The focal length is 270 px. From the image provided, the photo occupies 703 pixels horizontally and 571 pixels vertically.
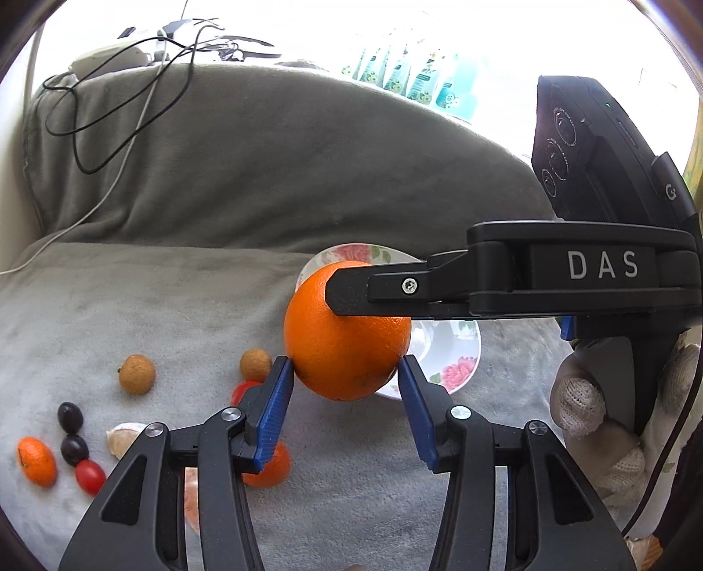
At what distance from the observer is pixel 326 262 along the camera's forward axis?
0.256 m

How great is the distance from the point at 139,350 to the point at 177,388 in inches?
1.88

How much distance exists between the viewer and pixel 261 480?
114 millimetres

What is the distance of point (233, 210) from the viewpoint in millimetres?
272

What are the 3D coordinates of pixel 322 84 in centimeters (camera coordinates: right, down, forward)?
(-2.3, -19.7, 19.9)

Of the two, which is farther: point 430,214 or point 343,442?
point 430,214

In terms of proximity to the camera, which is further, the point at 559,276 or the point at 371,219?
the point at 371,219

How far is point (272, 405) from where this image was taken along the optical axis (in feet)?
0.270

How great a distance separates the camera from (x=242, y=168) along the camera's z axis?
0.241 meters

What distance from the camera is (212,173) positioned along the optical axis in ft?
0.772

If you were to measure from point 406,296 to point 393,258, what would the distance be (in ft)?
0.738

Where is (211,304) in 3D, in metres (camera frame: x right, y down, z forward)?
(-0.117, 0.010, 0.213)

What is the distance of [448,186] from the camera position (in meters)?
0.306

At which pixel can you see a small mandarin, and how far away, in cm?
(273, 470), 11.8 cm

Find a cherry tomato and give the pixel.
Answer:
(90, 477)

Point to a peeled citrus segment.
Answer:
[125, 442]

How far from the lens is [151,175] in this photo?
214 millimetres

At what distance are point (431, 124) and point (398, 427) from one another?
29.9cm

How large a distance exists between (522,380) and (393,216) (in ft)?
0.825

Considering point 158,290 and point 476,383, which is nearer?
point 158,290
